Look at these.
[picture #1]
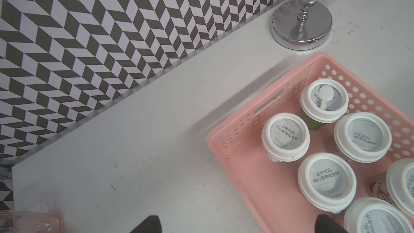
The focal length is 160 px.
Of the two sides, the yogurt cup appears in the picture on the right.
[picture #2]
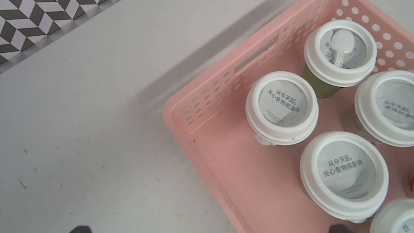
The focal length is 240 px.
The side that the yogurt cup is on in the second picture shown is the right.
